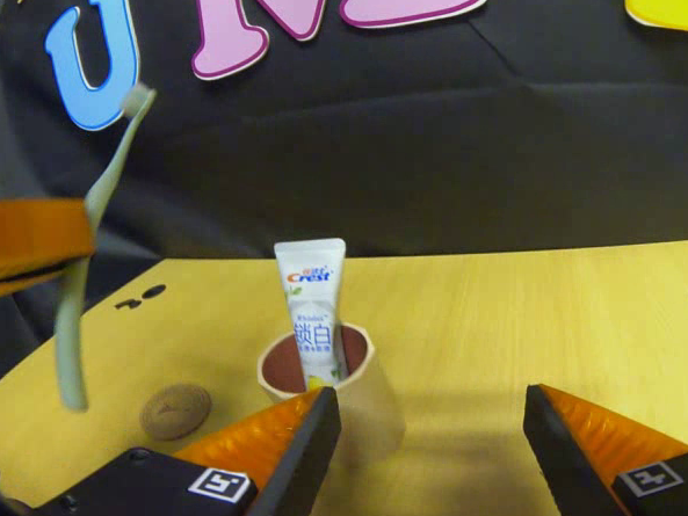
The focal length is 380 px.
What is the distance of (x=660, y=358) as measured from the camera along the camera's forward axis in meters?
0.216

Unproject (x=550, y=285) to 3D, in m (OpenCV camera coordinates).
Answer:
(0.227, 0.040, 0.369)

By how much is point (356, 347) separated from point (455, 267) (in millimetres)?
273

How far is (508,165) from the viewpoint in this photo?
0.370 m

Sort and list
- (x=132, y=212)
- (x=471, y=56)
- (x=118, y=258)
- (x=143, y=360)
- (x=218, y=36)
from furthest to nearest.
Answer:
(x=118, y=258), (x=132, y=212), (x=143, y=360), (x=218, y=36), (x=471, y=56)

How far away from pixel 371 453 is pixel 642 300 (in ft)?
1.000

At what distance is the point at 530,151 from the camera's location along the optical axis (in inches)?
13.73

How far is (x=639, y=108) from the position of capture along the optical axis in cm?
26.3

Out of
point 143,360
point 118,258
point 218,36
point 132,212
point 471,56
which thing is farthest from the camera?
point 118,258

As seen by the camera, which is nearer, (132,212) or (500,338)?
(500,338)

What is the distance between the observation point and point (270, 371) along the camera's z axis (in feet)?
0.794

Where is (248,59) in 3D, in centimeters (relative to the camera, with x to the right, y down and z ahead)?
(-12.6, -25.6, 37.3)

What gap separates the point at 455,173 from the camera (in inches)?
15.83

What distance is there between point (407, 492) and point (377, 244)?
1.258ft

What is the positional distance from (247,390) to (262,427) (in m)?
0.261

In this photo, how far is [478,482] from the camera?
19.5 centimetres

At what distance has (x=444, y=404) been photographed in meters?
0.273

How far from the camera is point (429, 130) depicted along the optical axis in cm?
37.4

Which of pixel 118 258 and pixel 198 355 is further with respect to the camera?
pixel 118 258

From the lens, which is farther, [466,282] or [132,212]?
[132,212]

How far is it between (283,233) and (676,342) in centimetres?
53.9

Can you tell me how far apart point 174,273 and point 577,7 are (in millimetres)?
823

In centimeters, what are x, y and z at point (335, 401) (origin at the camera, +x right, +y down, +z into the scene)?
(-0.6, 7.1, 15.2)
